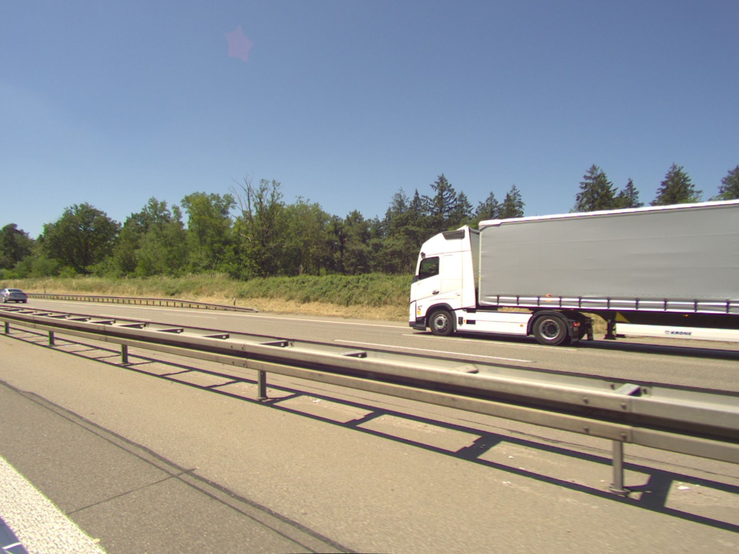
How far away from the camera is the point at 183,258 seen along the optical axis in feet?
235

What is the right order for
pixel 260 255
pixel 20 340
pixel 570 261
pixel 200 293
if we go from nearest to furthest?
pixel 20 340
pixel 570 261
pixel 200 293
pixel 260 255

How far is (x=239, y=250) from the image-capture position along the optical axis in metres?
73.9

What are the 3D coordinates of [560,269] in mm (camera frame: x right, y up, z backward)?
(5838, 213, -14545)

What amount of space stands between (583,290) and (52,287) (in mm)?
79087

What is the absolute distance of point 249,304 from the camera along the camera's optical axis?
37500 millimetres

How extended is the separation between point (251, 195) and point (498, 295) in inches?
2147

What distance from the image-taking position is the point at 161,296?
48007 mm

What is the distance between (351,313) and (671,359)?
2006cm

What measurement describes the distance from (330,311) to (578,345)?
1913cm

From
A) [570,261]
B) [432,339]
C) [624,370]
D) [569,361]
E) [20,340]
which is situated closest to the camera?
[624,370]

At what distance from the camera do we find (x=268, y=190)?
66199 millimetres

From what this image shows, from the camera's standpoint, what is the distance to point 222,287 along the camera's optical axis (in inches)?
1705

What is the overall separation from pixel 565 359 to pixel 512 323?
443 centimetres

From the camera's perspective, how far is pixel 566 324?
564 inches

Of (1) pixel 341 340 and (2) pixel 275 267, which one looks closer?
(1) pixel 341 340

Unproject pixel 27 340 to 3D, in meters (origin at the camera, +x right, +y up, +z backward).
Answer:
(-8.75, -1.60, -11.26)

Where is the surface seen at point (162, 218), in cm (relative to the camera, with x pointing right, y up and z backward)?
(-3380, 928, -7307)

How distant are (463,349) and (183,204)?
68104 millimetres

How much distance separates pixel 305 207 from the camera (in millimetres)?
69917

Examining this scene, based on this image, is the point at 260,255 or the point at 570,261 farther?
the point at 260,255

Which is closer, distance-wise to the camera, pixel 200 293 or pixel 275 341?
pixel 275 341

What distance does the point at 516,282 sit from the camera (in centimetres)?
1542
